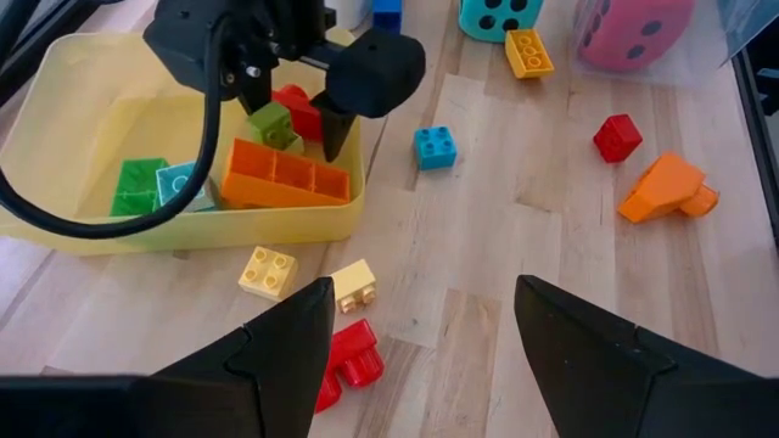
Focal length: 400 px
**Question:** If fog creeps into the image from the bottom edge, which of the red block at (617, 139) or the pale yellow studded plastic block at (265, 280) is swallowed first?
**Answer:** The pale yellow studded plastic block.

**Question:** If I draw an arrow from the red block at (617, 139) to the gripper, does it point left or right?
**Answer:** Left.

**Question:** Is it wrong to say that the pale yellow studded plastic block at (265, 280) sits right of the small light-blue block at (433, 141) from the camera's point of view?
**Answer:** Yes.

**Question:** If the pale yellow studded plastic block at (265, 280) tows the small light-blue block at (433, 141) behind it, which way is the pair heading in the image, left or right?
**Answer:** Left.

